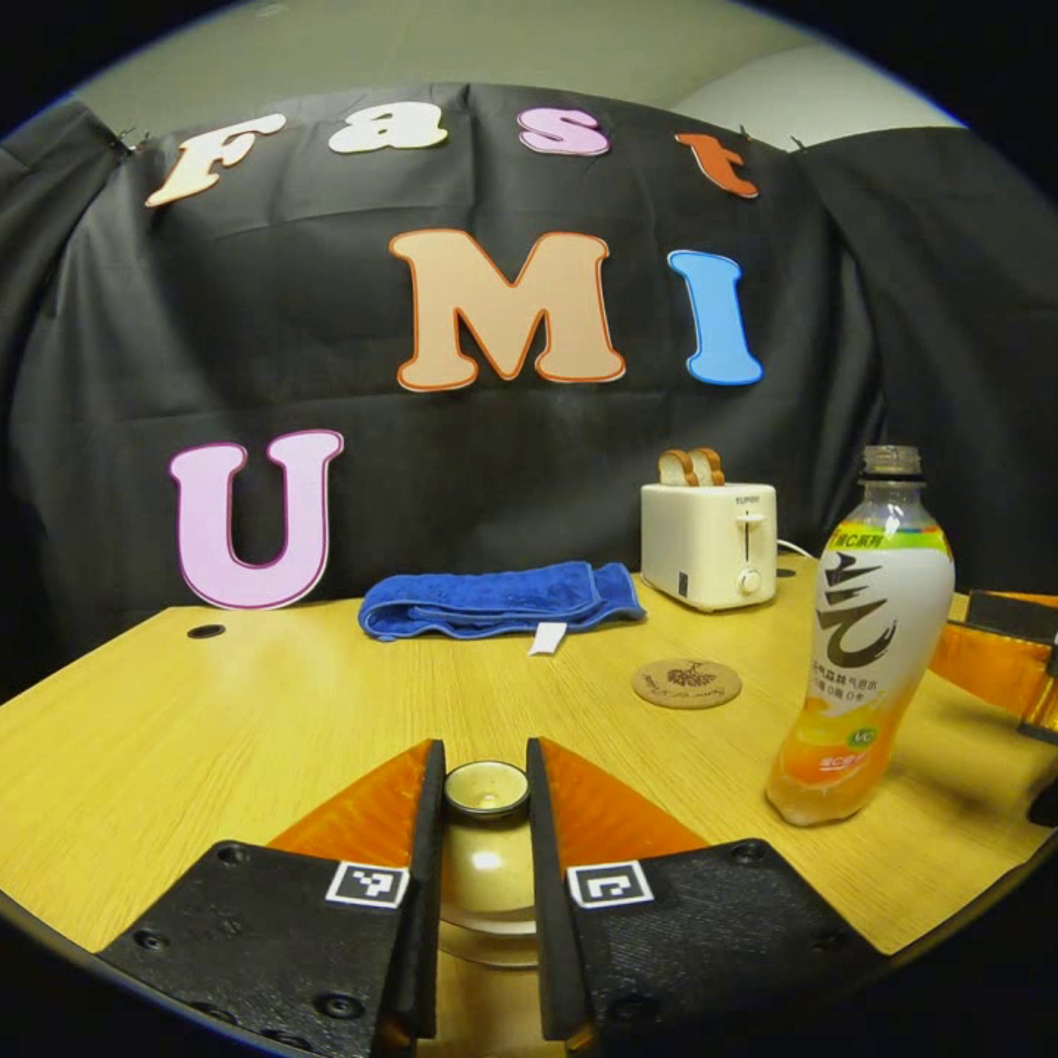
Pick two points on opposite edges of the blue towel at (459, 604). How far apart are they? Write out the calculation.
Actual span ~ 37.9 cm
Endpoints: (358, 613), (634, 591)
Span in the image = sqrt((634 - 358)**2 + (613 - 591)**2) = 277 px
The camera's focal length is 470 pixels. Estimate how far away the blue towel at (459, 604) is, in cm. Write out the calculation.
Distance from the camera = focal length * actual span / span in the image = 470 * 37.9 / 277 = 64.3 cm
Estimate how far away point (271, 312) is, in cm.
70.8
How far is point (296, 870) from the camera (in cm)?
6.6
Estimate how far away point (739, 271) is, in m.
0.79
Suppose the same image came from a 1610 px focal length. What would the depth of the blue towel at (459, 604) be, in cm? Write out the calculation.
Distance from the camera = focal length * actual span / span in the image = 1610 * 37.9 / 277 = 220.3 cm
